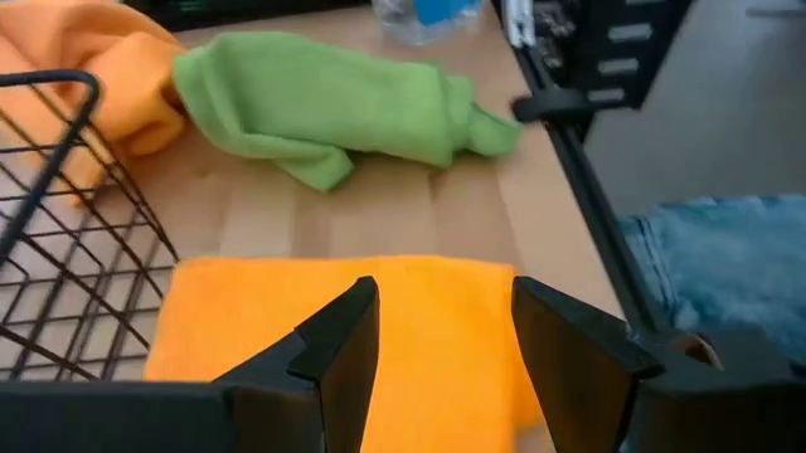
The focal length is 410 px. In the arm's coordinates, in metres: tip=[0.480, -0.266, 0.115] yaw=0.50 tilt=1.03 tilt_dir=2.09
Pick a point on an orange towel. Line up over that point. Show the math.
Orange towel: pixel (455, 398)
Spot straight below the gripper: (439, 399)
Error right in the image ≈ 0.007 m
Error up in the image ≈ 0.001 m
Image right, in the arm's axes = (cos(yaw), sin(yaw)) = (cos(0.50), sin(0.50)) = (0.878, 0.479)
Image up, in the arm's axes = (-sin(yaw), cos(yaw)) = (-0.479, 0.878)
Move = error right · image right + error up · image up = 0.007 · (0.878, 0.479) + 0.001 · (-0.479, 0.878) = (0.006, 0.004) m
New position = tip + move = (0.480, -0.266) + (0.006, 0.004) = (0.486, -0.262) m
Distance to move = √(0.006² + 0.004²) = 0.007 m
Lined up already (within 0.02 m)? 0.007 < 0.02, so yes
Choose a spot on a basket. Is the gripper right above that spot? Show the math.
Basket: pixel (88, 253)
Spot straight below the gripper: (439, 399)
Error right in the image ≈ -0.227 m
Error up in the image ≈ 0.104 m
Image right, in the arm's axes = (cos(yaw), sin(yaw)) = (cos(0.50), sin(0.50)) = (0.878, 0.479)
Image up, in the arm's axes = (-sin(yaw), cos(yaw)) = (-0.479, 0.878)
Move = error right · image right + error up · image up = -0.227 · (0.878, 0.479) + 0.104 · (-0.479, 0.878) = (-0.249, -0.017) m
New position = tip + move = (0.480, -0.266) + (-0.249, -0.017) = (0.231, -0.283) m
Distance to move = √((-0.249)² + (-0.017)²) = 0.250 m
Lined up (within 0.02 m)? 0.250 ≥ 0.02, so no
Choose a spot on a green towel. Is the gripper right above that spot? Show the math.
Green towel: pixel (292, 100)
Spot straight below the gripper: (439, 399)
Error right in the image ≈ -0.084 m
Error up in the image ≈ 0.177 m
Image right, in the arm's axes = (cos(yaw), sin(yaw)) = (cos(0.50), sin(0.50)) = (0.878, 0.479)
Image up, in the arm's axes = (-sin(yaw), cos(yaw)) = (-0.479, 0.878)
Move = error right · image right + error up · image up = -0.084 · (0.878, 0.479) + 0.177 · (-0.479, 0.878) = (-0.159, 0.115) m
New position = tip + move = (0.480, -0.266) + (-0.159, 0.115) = (0.321, -0.151) m
Distance to move = √((-0.159)² + 0.115²) = 0.196 m
Lined up (within 0.02 m)? 0.196 ≥ 0.02, so no
